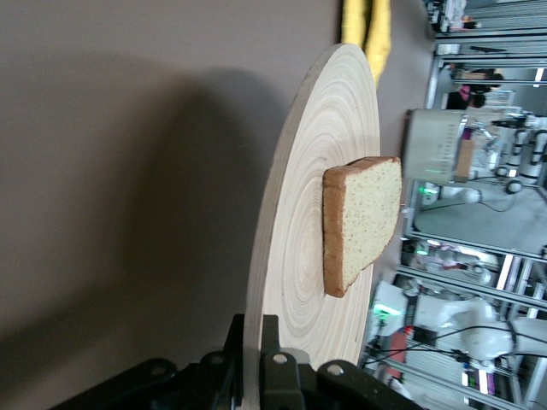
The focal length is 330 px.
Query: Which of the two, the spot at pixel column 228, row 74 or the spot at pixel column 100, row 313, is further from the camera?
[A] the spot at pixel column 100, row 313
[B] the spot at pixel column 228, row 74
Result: [B]
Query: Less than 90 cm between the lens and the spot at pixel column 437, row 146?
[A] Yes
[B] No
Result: [B]
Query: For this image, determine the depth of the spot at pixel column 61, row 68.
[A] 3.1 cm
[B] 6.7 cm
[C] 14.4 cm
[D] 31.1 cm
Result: [C]
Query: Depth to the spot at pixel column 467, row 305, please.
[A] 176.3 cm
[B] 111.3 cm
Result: [B]
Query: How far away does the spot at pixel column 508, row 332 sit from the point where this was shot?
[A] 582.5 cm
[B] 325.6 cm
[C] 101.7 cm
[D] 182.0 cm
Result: [C]
